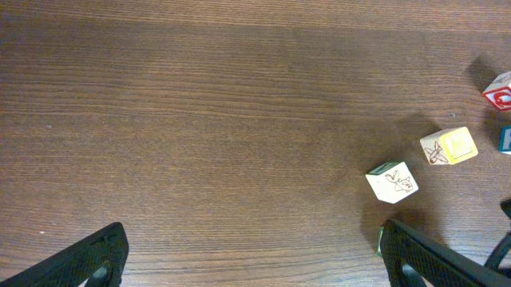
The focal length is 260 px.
I can touch the red-edged block with my fingertips by moving 26 centimeters to the right, 0 centimeters up and 20 centimeters forward.
